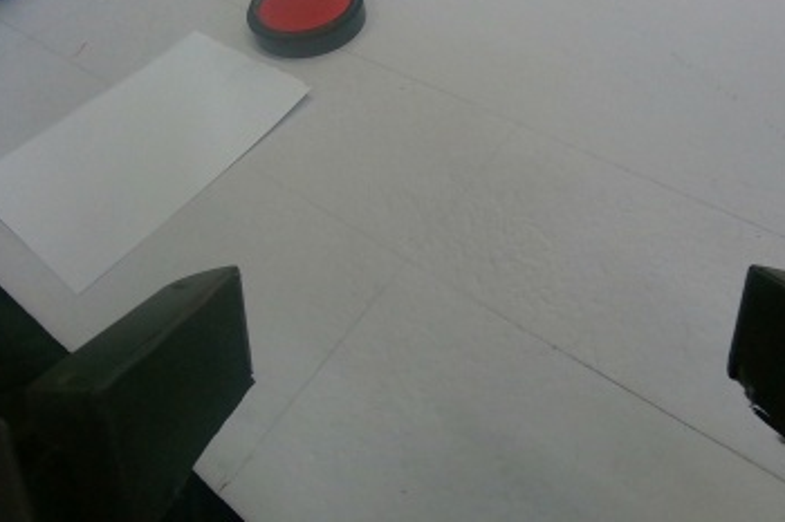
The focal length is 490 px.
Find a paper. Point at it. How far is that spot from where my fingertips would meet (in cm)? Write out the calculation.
Where the fingertips would meet: at (481, 280), depth ~ 11.2 cm
Paper: at (137, 153), depth ~ 24.8 cm
Forward = object depth - fingertip depth = 24.8 - 11.2 = 13.6 cm
Right of the fingertips ~ -16.5 cm
Down from the fingertips ~ -5.7 cm
Straight-line distance = sqrt(forward**2 + right**2 + down**2) = sqrt(13.6**2 + (-16.5)**2 + (-5.7)**2) = 22.1 cm
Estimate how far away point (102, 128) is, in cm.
25.9
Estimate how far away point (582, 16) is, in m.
0.278
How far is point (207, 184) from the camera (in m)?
0.234
